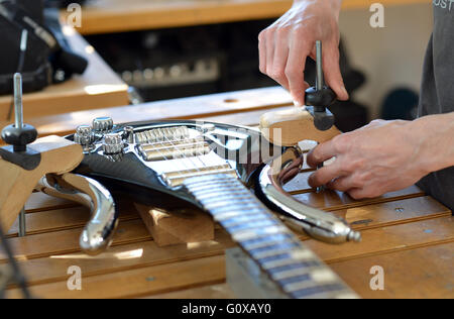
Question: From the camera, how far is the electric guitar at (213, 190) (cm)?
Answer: Depth: 116.5 centimetres.

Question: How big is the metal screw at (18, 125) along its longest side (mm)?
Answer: Roughly 198 millimetres at its longest.

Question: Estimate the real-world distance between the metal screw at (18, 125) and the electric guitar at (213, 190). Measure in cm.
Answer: It's about 25.2 centimetres.

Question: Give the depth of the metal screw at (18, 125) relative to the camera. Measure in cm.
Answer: Roughly 120.8 centimetres from the viewpoint.

